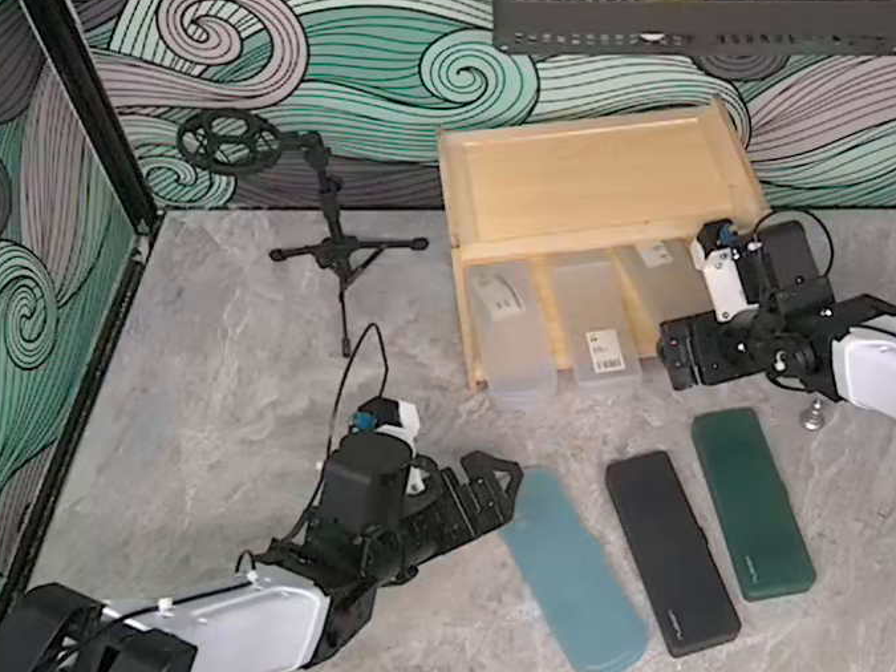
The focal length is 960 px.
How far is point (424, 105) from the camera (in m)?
1.17
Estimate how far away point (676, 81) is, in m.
1.14
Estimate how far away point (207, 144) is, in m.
0.95
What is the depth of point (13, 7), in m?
1.00
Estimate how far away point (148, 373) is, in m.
1.07
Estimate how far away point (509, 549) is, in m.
0.94
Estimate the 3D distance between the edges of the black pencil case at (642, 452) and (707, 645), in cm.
19.7
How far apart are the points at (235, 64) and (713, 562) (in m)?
0.76
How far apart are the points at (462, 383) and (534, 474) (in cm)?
13.5
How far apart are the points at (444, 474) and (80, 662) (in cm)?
35.4
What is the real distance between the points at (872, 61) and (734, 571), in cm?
60.0
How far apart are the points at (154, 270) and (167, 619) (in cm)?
76.2
